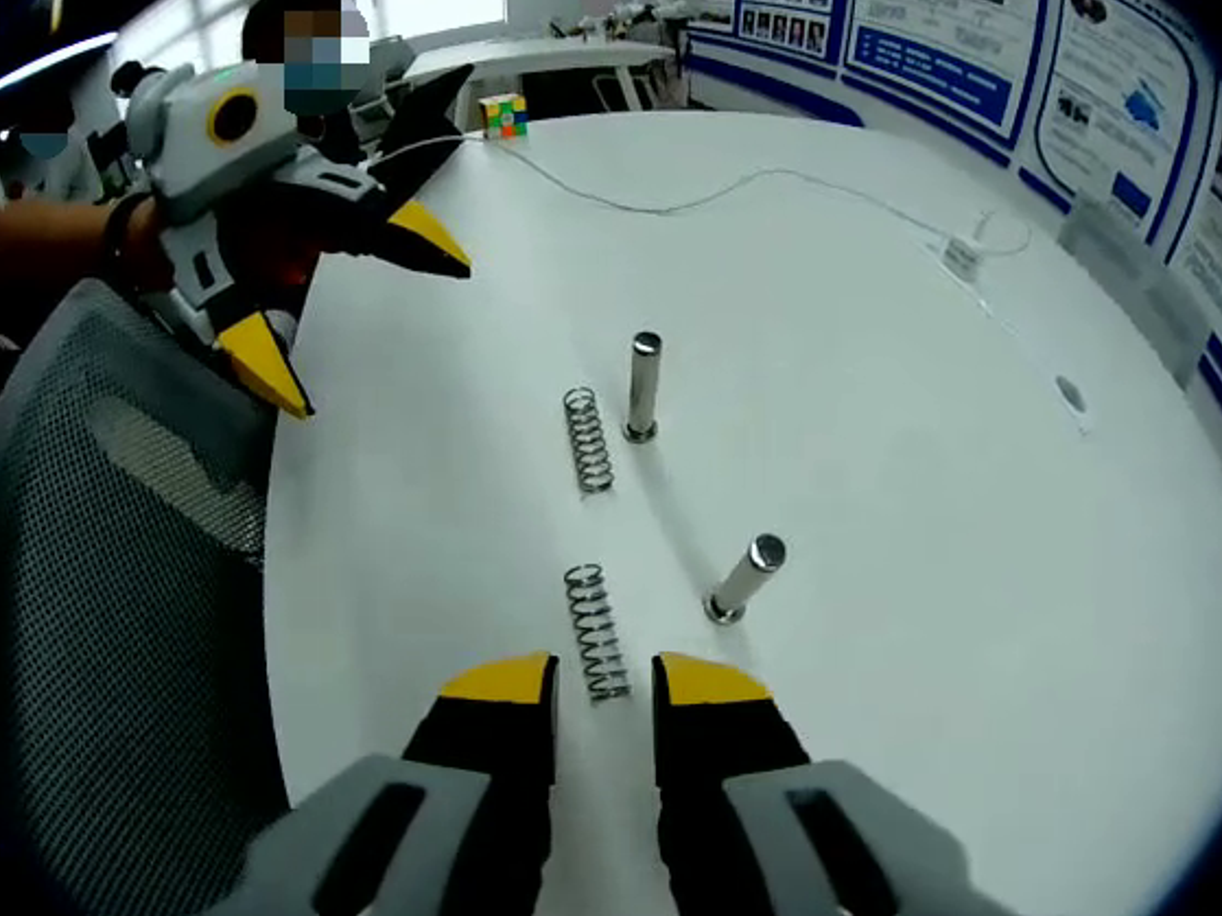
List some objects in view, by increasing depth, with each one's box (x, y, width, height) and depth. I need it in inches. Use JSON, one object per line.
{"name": "metal spring", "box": [564, 564, 68, 140], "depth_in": 6.2}
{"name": "silver metal pin", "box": [704, 533, 83, 92], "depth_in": 6.2}
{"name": "silver metal pin", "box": [623, 332, 39, 112], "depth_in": 8.3}
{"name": "metal spring", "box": [562, 387, 52, 107], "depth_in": 8.4}
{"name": "white power strip", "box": [942, 234, 42, 50], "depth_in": 12.6}
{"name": "colorful puzzle cube", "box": [479, 94, 48, 46], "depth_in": 19.8}

